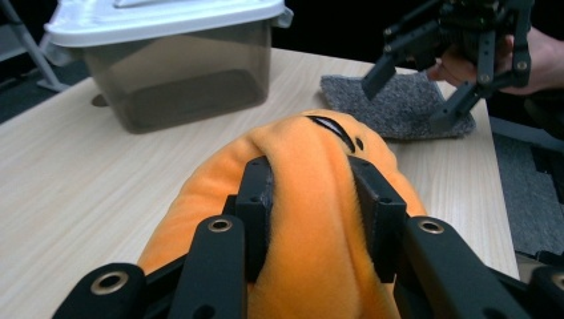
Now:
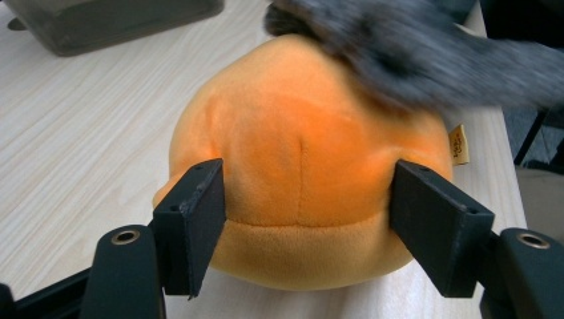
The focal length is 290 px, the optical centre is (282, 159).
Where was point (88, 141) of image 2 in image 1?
[154, 214]
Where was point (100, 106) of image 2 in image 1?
[164, 183]
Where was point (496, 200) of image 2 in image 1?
hidden
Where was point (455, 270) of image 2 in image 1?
on the gripper
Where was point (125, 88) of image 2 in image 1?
[185, 167]
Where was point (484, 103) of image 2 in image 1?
moved
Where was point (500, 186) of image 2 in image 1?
hidden
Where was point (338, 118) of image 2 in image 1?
hidden
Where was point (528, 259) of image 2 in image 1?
on the gripper
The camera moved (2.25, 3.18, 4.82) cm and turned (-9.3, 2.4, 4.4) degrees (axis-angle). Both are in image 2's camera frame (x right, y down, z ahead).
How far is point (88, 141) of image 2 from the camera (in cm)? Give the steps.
In image 1: (154, 214)
Lens distortion: small
With the camera's turn undone = (154, 214) rotated by (9.3, -2.4, -4.4) degrees = (145, 177)
Disparity in x = 145 − 88 = 57 px
Pixels from centre = 145 − 282 = -137 px
Depth = (focal length × move right − pixels from centre × move ahead) / disparity = (290 × 2.25 − (-137) × 4.82) / 57 = (652.5 − (-660.34)) / 57 = 1312.84 / 57 = 23.0 cm
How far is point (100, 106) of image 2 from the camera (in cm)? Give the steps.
In image 1: (164, 183)
Lens distortion: small
With the camera's turn undone = (164, 183) rotated by (9.3, -2.4, -4.4) degrees = (150, 145)
Disparity in x = 150 − 100 = 50 px
Pixels from centre = 150 − 282 = -132 px
Depth = (focal length × move right − pixels from centre × move ahead) / disparity = (290 × 2.25 − (-132) × 4.82) / 50 = (652.5 − (-636.24)) / 50 = 1288.74 / 50 = 25.8 cm
